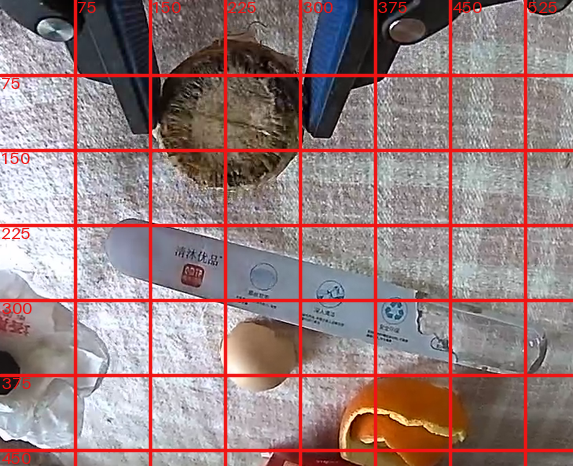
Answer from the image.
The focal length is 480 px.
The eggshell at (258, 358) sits 24 centimeters from the camera.
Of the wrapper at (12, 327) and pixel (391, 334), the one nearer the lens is the wrapper at (12, 327).
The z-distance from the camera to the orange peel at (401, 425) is 24 centimeters.
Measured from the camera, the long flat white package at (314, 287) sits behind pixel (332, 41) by 13 centimeters.
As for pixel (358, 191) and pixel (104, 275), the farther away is pixel (104, 275).
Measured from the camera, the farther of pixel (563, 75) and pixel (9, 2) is pixel (563, 75).
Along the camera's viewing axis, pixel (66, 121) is 20 centimeters out.
